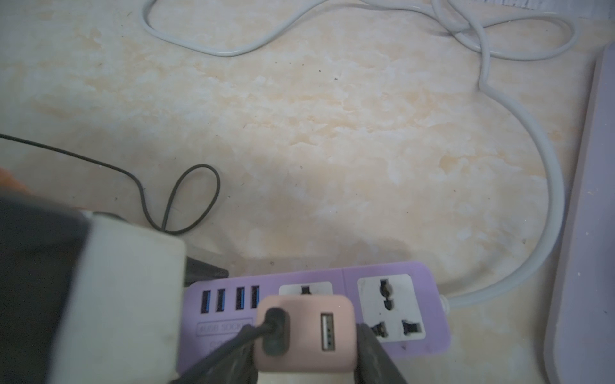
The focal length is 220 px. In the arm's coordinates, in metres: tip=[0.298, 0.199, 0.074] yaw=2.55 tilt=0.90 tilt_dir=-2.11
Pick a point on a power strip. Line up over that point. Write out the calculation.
Power strip: at (391, 292)
Spot straight below the gripper: (305, 324)
Error right in the picture ~ 0.047 m
Error up in the picture ~ 0.013 m
Picture right, in the arm's axes = (cos(yaw), sin(yaw)) = (cos(2.55), sin(2.55)) = (-0.830, 0.558)
Picture up, in the arm's axes = (-sin(yaw), cos(yaw)) = (-0.558, -0.830)
Move = error right * picture right + error up * picture up = 0.047 * (-0.830, 0.558) + 0.013 * (-0.558, -0.830) = (-0.046, 0.015) m
New position = tip + move = (0.298, 0.199) + (-0.046, 0.015) = (0.252, 0.214) m
Distance to move = sqrt((-0.046)**2 + 0.015**2) = 0.048 m
Lined up before moving (within 0.02 m)? 0.048 >= 0.02, so no
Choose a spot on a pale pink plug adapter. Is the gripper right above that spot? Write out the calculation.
Pale pink plug adapter: at (323, 327)
Spot straight below the gripper: (305, 324)
Error right in the picture ~ 0.007 m
Error up in the picture ~ 0.000 m
Picture right, in the arm's axes = (cos(yaw), sin(yaw)) = (cos(2.55), sin(2.55)) = (-0.830, 0.558)
Picture up, in the arm's axes = (-sin(yaw), cos(yaw)) = (-0.558, -0.830)
Move = error right * picture right + error up * picture up = 0.007 * (-0.830, 0.558) + 0.000 * (-0.558, -0.830) = (-0.006, 0.004) m
New position = tip + move = (0.298, 0.199) + (-0.006, 0.004) = (0.292, 0.203) m
Distance to move = sqrt((-0.006)**2 + 0.004**2) = 0.007 m
Lined up (within 0.02 m)? 0.007 < 0.02, so yes
